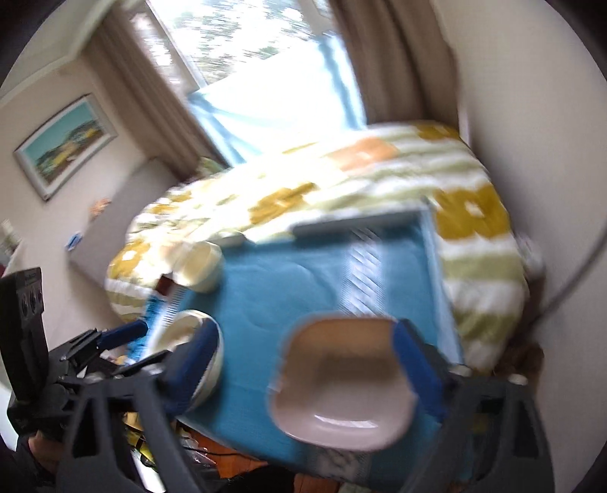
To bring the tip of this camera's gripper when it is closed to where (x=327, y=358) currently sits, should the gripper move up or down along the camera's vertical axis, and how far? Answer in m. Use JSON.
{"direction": "down", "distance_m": 0.080}

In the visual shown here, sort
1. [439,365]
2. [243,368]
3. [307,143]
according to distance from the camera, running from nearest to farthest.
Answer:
[439,365], [243,368], [307,143]

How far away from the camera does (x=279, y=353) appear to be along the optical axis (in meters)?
0.298

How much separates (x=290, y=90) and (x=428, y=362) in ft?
4.642

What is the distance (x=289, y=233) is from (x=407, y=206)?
0.211 metres

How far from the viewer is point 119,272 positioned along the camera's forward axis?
852 millimetres

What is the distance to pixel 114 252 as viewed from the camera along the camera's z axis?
1.008 meters

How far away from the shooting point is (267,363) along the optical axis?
295 mm

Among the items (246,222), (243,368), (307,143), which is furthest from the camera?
(307,143)

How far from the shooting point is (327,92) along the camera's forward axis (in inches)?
41.40

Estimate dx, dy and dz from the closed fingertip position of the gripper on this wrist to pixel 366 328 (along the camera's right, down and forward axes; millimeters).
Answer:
(63, 35, 95)

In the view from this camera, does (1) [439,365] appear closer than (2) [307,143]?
Yes

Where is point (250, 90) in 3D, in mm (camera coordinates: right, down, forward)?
(-316, -999, 1104)

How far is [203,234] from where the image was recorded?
92.7 centimetres

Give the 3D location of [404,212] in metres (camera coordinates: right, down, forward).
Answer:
(0.155, -0.070, 0.330)

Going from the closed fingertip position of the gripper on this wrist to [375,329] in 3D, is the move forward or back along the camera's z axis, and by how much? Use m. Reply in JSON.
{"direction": "forward", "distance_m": 0.091}

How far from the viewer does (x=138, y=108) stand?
1.107 meters

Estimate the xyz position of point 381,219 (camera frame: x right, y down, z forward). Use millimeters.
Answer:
(124, -61, 351)

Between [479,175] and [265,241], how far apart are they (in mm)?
646

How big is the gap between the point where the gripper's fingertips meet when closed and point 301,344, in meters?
0.122

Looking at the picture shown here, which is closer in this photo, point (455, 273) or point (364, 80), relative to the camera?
point (455, 273)

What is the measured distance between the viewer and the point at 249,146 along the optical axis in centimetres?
139.7

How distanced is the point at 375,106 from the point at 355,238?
37.72 inches

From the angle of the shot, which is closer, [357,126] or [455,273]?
[455,273]

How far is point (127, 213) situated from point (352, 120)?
147.1cm

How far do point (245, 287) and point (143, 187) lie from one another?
1.404 m

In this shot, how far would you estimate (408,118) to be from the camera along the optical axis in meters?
0.934
